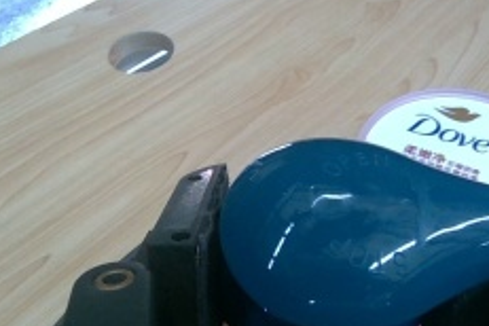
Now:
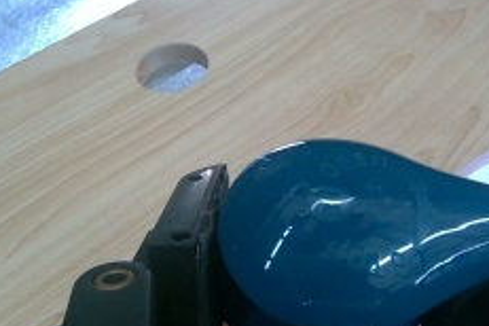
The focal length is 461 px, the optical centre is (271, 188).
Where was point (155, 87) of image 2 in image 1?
[126, 69]
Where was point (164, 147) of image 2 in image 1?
[135, 118]
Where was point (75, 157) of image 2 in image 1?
[54, 129]
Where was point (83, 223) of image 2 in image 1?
[64, 183]
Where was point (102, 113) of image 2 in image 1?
[78, 91]
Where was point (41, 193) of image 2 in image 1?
[24, 160]
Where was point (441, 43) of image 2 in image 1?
[378, 28]
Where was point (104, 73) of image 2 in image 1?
[79, 57]
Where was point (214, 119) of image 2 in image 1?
[180, 94]
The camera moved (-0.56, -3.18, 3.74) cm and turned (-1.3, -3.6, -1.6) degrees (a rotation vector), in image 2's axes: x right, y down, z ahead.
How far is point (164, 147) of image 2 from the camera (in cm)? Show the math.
Same point in image 1: (135, 118)
Lens distortion: small
Corrected for the turn = (135, 118) rotated by (1.3, 3.6, 1.6) degrees = (168, 105)
Disparity in y = 105 - 147 = -42 px
Pixels from centre = 105 - 188 = -83 px
Depth = (focal length * move down - pixels from centre * move ahead) / disparity = (461 * (-3.18) - (-83) * 3.74) / (-42) = (-1465.98 - (-310.42)) / (-42) = -1155.56 / (-42) = 27.5 cm
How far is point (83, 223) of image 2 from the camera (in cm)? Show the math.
Same point in image 1: (64, 183)
Lens distortion: small
Corrected for the turn = (64, 183) rotated by (1.3, 3.6, 1.6) degrees = (98, 168)
Disparity in y = 168 - 223 = -55 px
Pixels from centre = 168 - 188 = -20 px
Depth = (focal length * move down - pixels from centre * move ahead) / disparity = (461 * (-3.18) - (-20) * 3.74) / (-55) = (-1465.98 - (-74.8)) / (-55) = -1391.18 / (-55) = 25.3 cm
